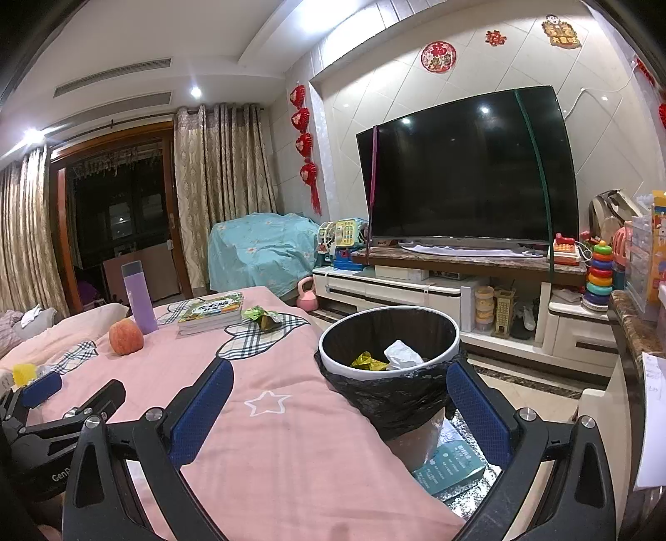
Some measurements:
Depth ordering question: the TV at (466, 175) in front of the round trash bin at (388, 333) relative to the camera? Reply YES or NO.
NO.
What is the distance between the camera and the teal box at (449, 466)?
315 mm.
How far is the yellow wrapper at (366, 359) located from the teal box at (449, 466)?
243 mm.
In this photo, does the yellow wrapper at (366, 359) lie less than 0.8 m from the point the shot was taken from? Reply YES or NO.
YES.
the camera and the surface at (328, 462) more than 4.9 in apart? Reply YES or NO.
YES.
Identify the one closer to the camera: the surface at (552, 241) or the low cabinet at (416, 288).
The surface at (552, 241).
